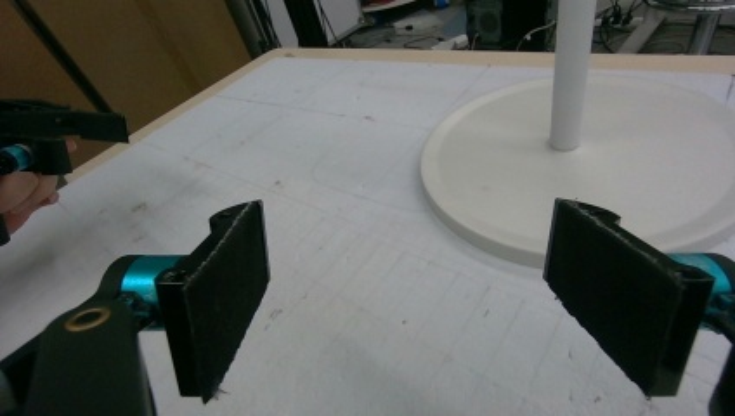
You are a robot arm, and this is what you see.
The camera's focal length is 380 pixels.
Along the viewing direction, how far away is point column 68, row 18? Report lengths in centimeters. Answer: 149.3 cm.
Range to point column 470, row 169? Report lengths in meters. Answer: 0.273 m.
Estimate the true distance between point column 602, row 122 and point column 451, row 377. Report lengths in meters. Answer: 0.215 m.
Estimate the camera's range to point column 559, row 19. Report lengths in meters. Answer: 0.218 m.
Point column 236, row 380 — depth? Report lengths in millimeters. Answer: 211 mm.
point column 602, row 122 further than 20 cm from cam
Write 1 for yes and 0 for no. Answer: 1
